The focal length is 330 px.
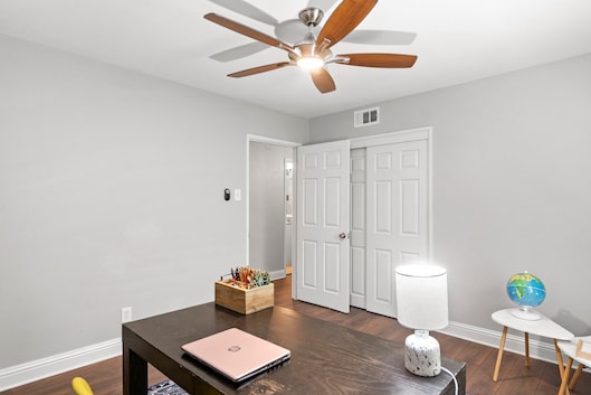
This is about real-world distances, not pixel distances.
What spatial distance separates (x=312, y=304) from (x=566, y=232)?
2.75m

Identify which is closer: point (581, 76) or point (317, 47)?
point (317, 47)

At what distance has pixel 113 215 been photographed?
282cm

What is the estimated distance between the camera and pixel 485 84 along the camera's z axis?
2961 millimetres

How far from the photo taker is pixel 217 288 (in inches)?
69.3

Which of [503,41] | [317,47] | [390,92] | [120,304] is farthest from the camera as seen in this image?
[390,92]

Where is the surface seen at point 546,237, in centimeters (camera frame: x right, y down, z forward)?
(206, 33, 260)

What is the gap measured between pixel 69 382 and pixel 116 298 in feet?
2.12

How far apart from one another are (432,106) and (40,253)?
141 inches

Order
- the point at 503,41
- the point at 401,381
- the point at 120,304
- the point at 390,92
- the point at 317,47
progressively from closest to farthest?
1. the point at 401,381
2. the point at 317,47
3. the point at 503,41
4. the point at 120,304
5. the point at 390,92

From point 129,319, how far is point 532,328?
10.4 ft

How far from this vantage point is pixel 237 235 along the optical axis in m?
3.65

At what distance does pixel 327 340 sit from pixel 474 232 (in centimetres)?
231

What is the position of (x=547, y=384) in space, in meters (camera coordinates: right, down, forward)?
(1.82, 1.34, 2.23)

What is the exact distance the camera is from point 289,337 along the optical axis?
1340 mm

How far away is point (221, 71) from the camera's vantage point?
9.70ft

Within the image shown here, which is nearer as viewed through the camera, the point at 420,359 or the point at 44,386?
the point at 420,359

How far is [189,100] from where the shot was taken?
3333 millimetres

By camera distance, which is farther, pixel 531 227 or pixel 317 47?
pixel 531 227

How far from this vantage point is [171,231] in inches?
124

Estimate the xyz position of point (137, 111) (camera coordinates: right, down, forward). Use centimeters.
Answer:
(-137, -74, 300)

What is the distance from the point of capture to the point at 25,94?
247 cm

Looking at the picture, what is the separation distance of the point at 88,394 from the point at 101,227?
2.19m
